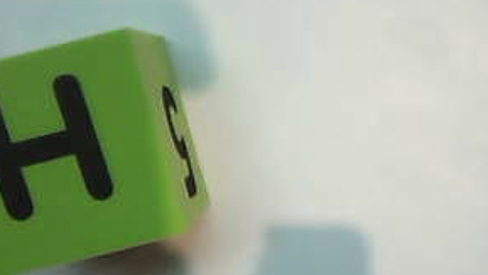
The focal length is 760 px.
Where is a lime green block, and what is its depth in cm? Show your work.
Location: (68, 142)
Endpoints: (42, 50), (96, 254)
Size in pixels = √((96 - 42)² + (254 - 50)²) = 211 px
Actual size ≈ 5.0 cm
Depth = focal length · actual size / size in pixels = 760 · 5.0 / 211 = 18.0 cm
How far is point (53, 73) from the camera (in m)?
0.181
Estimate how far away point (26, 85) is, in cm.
18.1
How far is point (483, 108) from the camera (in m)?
0.236
